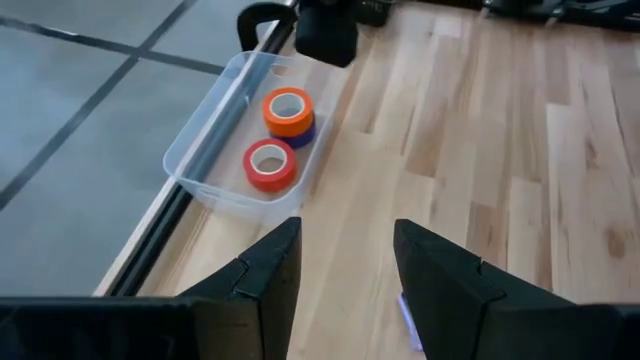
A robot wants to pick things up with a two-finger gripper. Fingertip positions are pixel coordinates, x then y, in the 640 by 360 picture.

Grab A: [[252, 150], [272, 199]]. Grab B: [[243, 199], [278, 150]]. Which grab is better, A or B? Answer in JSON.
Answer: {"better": "A", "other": "blocked"}

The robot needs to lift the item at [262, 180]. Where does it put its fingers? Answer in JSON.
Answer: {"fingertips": [[239, 177], [301, 158]]}

